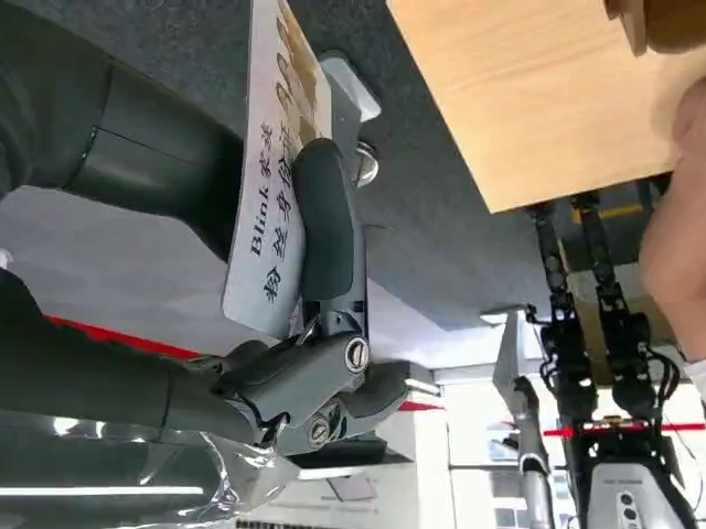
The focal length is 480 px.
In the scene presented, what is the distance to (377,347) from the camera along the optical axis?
4.877 metres

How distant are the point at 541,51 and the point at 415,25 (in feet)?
0.318

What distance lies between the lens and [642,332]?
179.4cm

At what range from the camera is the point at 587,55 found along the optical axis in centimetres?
35.9

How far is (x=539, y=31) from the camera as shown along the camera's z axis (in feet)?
1.103

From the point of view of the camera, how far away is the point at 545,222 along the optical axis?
2063 mm

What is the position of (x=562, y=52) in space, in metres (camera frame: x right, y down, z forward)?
(0.149, -0.152, 0.354)

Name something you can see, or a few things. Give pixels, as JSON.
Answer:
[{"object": "card", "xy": [273, 165]}]

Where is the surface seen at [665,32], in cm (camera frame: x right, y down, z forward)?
(11.6, -8.6, 18.7)

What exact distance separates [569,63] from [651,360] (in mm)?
1768

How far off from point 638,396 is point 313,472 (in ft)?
4.377

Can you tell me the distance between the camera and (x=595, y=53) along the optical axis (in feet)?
1.174

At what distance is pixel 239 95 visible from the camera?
1.440 metres

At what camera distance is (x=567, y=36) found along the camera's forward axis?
0.342 metres
